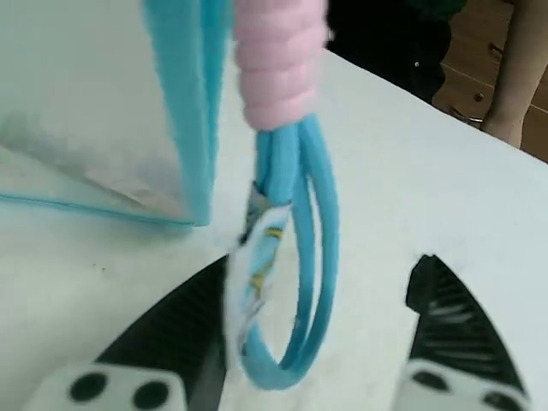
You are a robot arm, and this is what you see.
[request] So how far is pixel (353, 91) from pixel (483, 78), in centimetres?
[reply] 95.1 centimetres
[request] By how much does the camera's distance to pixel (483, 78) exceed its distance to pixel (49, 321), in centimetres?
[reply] 92.6 centimetres
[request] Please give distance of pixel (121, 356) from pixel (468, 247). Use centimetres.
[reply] 23.3 centimetres
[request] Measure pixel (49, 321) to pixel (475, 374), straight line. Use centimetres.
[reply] 17.8 centimetres
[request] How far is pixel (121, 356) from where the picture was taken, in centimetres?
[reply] 8.2 centimetres
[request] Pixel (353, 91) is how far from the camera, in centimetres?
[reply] 34.4 centimetres
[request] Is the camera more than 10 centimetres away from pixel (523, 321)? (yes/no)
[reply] Yes
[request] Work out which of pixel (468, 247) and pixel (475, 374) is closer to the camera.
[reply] Pixel (475, 374)
